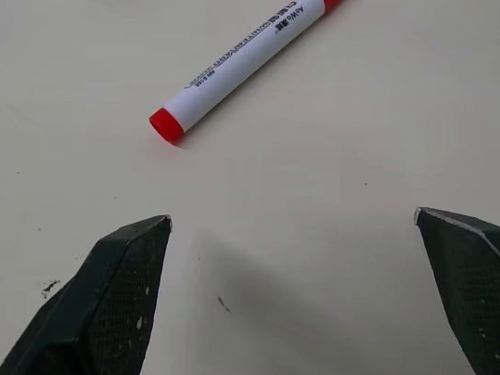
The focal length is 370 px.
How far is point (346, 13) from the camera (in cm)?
19.8
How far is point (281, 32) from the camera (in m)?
0.172
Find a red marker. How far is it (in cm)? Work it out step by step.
Location: (250, 53)
Opposite edges: (248, 35), (269, 60)
Size in the image = sqrt((269 - 248)^2 + (60 - 35)^2) = 33 px
True size ≈ 1.5 cm
Depth = focal length * true size / size in the image = 370 * 1.5 / 33 = 16.8 cm
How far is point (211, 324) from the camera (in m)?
0.118
